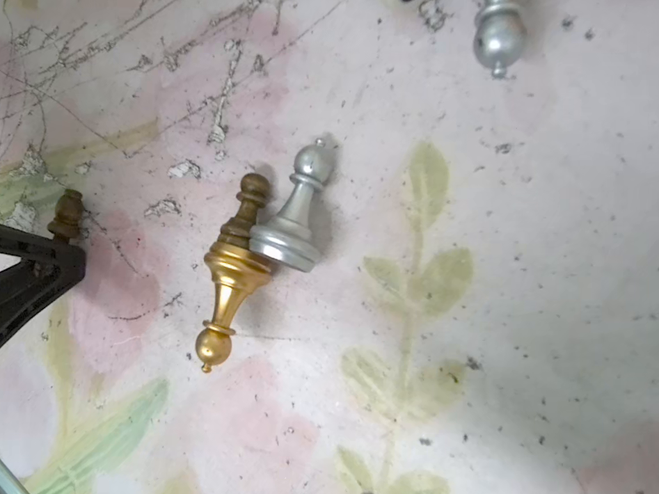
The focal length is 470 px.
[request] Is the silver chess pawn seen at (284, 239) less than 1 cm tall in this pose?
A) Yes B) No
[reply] B
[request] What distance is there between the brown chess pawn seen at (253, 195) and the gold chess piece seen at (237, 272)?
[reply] 3 cm
